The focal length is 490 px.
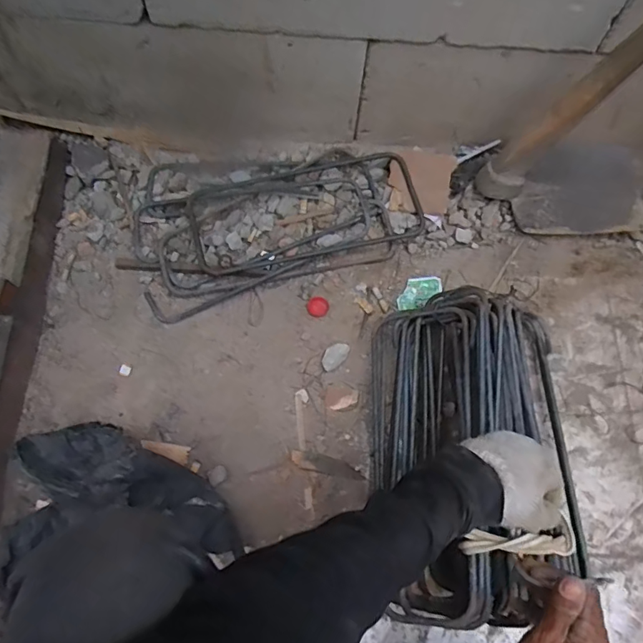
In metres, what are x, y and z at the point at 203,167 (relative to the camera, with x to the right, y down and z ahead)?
(-0.196, -0.255, 0.804)

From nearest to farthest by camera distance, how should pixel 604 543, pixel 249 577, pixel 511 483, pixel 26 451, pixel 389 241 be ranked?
pixel 249 577 → pixel 511 483 → pixel 26 451 → pixel 604 543 → pixel 389 241

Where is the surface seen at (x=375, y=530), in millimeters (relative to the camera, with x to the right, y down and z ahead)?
(39, 150, 348)

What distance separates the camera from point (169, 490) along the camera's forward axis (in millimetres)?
602

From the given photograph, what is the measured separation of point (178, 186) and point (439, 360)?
1.604 ft

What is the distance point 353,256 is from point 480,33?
34.4 centimetres

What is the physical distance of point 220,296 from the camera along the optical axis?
0.721 meters

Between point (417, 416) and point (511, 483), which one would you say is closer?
point (511, 483)

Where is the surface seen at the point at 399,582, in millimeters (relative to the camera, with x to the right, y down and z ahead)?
(57, 192, 358)

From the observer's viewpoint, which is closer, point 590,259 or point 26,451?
point 26,451

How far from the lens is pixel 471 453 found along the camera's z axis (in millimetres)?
431

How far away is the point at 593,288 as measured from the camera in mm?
760

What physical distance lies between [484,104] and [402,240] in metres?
0.238

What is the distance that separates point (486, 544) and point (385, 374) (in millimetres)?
239

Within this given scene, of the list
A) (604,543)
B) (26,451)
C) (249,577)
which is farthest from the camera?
(604,543)

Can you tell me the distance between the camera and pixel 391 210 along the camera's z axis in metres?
0.777

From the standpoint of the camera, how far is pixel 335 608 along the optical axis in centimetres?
31.5

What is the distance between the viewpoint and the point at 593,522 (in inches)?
25.10

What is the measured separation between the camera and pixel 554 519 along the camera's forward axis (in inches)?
18.37

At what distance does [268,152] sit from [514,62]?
0.392 meters

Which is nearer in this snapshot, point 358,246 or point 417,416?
point 417,416

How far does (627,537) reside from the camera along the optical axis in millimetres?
632

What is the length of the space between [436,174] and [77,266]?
575mm
